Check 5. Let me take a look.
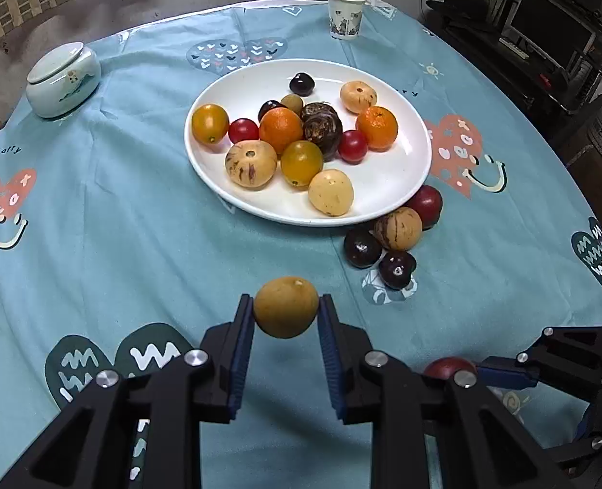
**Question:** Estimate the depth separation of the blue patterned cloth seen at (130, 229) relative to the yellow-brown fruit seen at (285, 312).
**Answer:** 5.1 inches.

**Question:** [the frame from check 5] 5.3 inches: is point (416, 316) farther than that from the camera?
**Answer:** Yep.

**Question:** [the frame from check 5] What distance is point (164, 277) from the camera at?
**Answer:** 8.9 inches.

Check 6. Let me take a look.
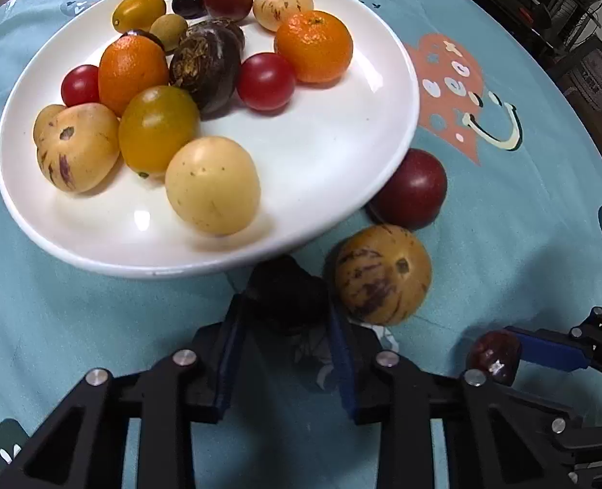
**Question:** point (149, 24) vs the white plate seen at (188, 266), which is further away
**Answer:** Point (149, 24).

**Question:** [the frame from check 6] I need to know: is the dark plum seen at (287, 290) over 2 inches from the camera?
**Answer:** Yep.

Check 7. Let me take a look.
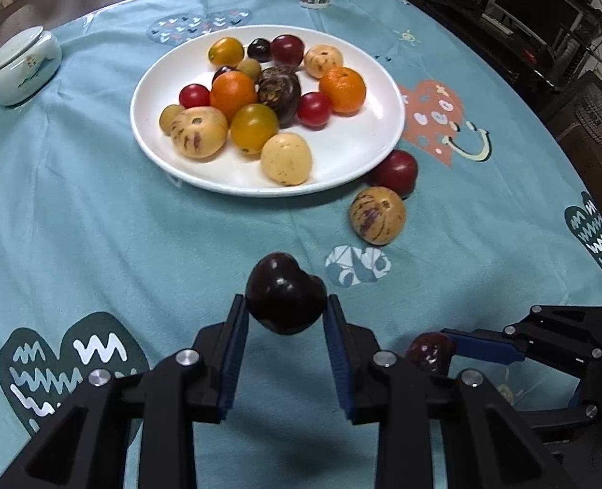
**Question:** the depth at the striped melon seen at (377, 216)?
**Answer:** 7.7 inches.

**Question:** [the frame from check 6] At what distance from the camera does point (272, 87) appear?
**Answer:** 5.1 inches.

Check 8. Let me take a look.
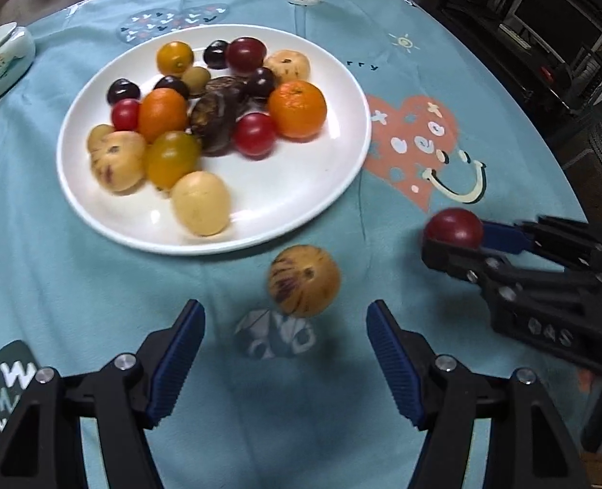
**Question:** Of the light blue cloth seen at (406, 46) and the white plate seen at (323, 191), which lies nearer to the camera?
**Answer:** The white plate.

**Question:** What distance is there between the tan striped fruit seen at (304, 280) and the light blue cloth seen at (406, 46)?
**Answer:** 13.8 inches.

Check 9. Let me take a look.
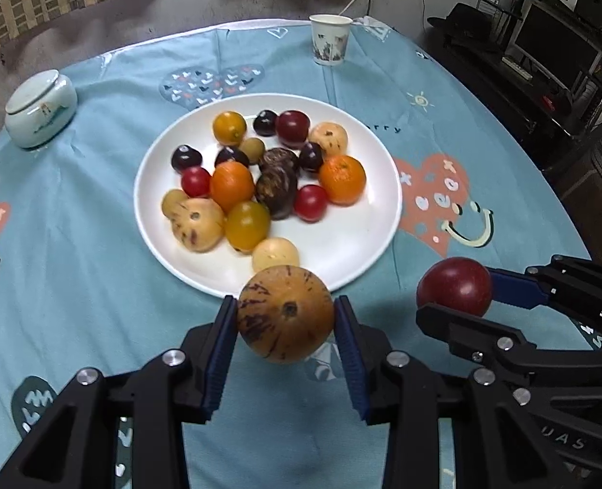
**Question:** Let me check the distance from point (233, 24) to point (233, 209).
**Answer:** 20.5 inches.

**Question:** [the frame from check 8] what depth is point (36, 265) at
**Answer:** 6.2 inches.

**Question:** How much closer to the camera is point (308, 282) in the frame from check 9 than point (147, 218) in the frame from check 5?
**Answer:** 5.1 inches.

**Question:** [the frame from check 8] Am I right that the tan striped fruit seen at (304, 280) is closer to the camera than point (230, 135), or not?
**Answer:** Yep.

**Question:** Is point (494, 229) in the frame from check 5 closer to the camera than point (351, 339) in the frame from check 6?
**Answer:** Nope.

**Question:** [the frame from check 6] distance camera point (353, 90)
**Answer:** 6.3 inches.

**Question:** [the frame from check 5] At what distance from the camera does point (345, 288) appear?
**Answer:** 9.4 inches.

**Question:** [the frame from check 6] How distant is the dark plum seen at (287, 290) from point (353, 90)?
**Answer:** 5.0 inches.

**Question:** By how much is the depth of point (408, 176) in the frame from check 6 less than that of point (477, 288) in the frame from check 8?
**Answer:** 3.3 inches.

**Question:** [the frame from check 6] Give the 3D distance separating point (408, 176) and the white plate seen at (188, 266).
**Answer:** 3.8 inches.

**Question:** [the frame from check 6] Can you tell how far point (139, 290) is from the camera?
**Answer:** 4.8 inches.

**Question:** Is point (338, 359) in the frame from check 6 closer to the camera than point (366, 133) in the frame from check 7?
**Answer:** Yep.

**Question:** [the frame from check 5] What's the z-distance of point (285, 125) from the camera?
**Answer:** 10.0 inches.

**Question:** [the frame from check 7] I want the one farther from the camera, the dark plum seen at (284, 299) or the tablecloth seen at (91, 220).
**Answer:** The tablecloth.

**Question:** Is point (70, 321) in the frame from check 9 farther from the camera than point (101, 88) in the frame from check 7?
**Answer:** Nope.

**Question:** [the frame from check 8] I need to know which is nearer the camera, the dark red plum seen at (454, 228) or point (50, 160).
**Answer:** The dark red plum seen at (454, 228).

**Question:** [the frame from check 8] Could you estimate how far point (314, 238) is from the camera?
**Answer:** 7.9 inches.

